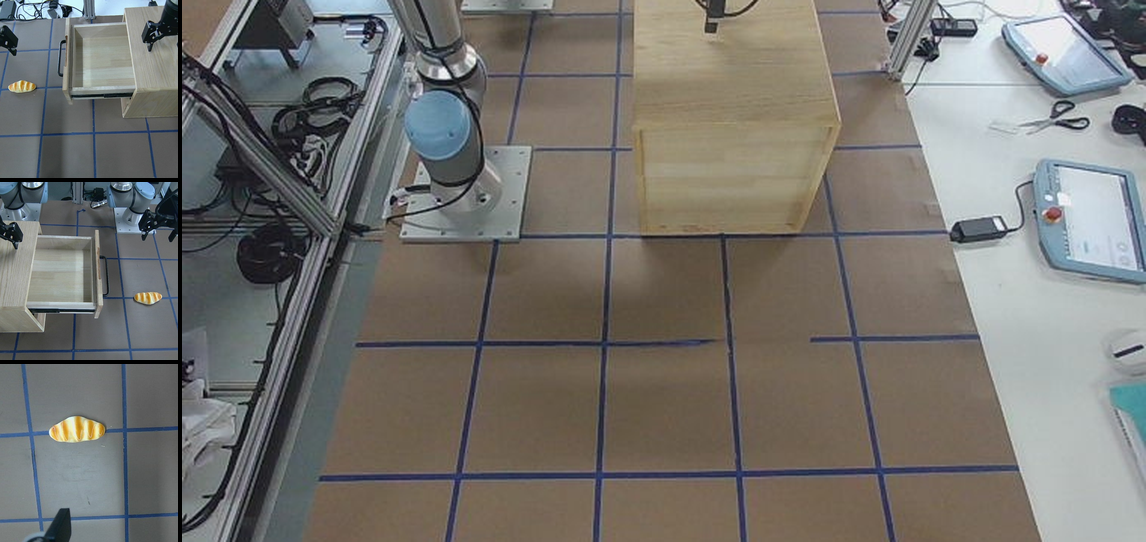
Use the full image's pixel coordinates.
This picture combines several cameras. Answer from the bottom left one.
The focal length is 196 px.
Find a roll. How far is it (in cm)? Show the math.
Position in the image: (77, 430)
Edges: (49, 431), (104, 427)
Size in the image = sqrt((104 - 49)^2 + (431 - 427)^2) = 55 px
Physical size ≈ 13.5 cm
Distance from the camera = focal length * physical size / size in the image = 196 * 13.5 / 55 = 48.1 cm
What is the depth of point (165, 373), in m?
0.476
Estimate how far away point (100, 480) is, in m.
0.528
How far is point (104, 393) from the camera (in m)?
0.484
